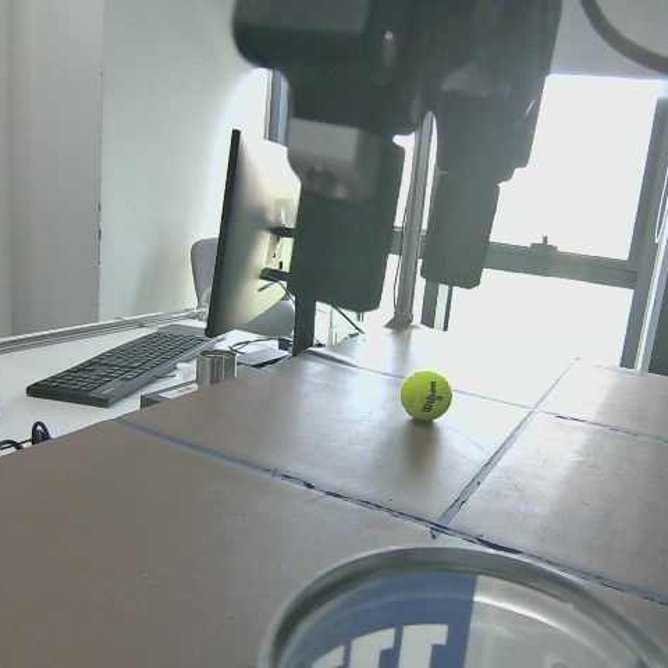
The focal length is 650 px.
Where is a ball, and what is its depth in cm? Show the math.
Pixel: (426, 395)
Edge pixels: (401, 395), (451, 395)
Size in pixels = 451 − 401 = 50 px
Real size ≈ 6.4 cm
Depth = focal length × real size ÷ size in pixels = 650 × 6.4 ÷ 50 = 83.2 cm
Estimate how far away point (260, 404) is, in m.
0.840
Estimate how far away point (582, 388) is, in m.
1.089
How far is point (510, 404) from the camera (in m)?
0.968
